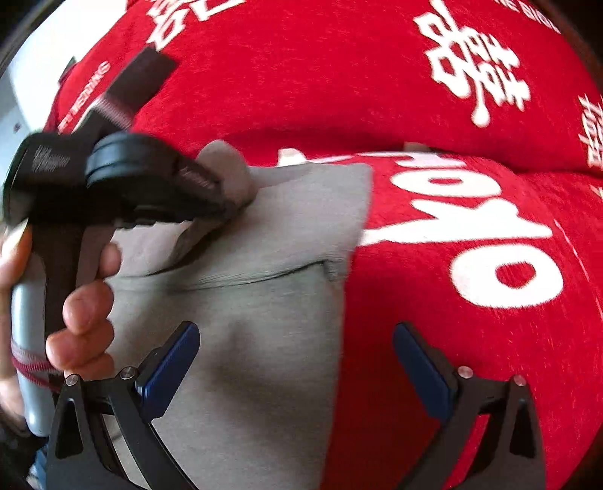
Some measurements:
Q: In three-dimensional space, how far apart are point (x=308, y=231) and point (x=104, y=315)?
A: 14.9cm
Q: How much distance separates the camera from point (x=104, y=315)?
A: 8.3cm
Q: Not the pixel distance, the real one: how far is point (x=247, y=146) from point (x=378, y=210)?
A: 23.3cm
